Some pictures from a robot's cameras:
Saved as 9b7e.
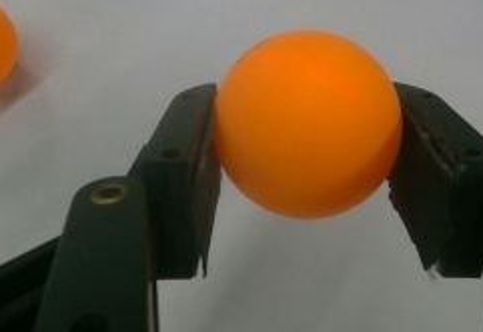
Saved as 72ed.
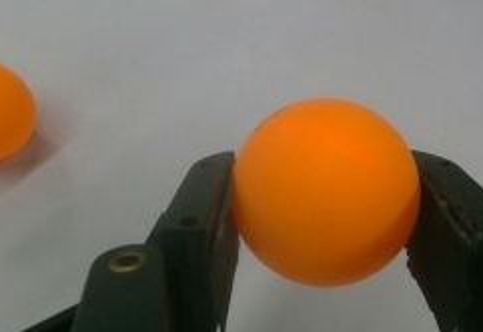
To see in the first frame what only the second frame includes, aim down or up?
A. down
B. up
B. up
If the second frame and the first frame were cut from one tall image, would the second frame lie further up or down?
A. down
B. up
B. up
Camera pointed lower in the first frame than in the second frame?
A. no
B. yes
B. yes
